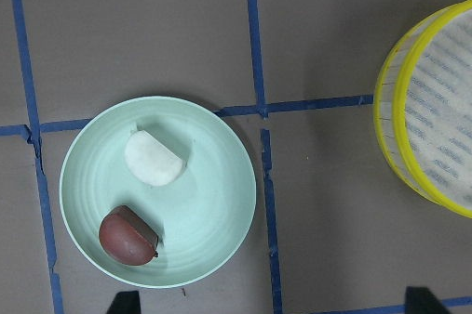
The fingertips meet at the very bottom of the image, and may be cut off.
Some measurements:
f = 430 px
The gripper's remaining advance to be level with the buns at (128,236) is 10.6 inches.
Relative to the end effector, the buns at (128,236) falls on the left.
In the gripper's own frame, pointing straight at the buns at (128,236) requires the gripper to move down.
